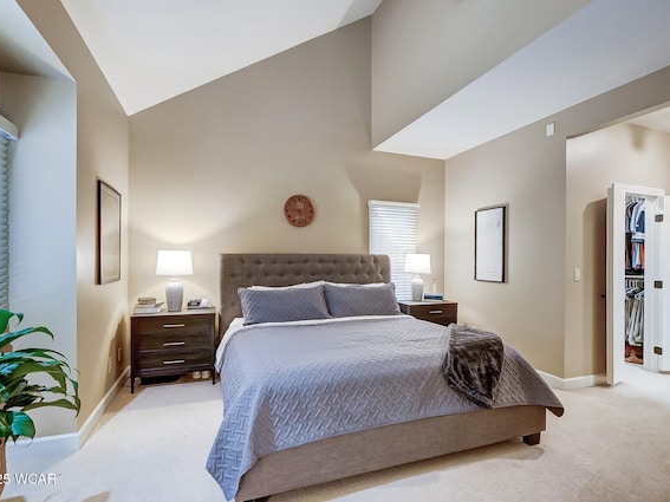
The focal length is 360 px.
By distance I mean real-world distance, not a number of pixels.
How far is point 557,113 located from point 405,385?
3.06 meters

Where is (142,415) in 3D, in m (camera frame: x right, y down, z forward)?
(-1.54, 1.31, 2.90)

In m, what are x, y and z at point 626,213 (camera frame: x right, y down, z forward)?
(3.63, -0.47, 4.33)

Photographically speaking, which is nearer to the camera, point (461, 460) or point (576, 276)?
point (461, 460)

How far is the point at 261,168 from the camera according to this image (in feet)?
13.7

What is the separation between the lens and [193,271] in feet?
12.9

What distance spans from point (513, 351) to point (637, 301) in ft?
10.8

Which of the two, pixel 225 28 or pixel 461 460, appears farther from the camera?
pixel 225 28

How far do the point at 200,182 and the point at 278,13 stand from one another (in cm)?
186

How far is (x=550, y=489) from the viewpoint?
6.30 ft

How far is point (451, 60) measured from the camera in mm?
2997

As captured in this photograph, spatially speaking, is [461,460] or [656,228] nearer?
[461,460]

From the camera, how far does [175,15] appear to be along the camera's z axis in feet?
8.86

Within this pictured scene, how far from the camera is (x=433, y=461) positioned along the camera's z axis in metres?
2.21

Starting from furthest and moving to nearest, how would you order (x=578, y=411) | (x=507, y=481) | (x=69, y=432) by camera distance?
(x=578, y=411), (x=69, y=432), (x=507, y=481)

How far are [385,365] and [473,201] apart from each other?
3.10 m

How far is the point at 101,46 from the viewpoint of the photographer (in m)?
2.68

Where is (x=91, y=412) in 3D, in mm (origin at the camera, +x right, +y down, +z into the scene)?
(-1773, 1180, 2655)

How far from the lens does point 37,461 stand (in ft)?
7.39

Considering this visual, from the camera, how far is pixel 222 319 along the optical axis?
385cm

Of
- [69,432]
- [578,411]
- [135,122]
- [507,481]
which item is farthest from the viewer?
[135,122]

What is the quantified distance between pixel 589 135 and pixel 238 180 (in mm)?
3709

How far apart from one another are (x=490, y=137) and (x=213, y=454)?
4.06 metres
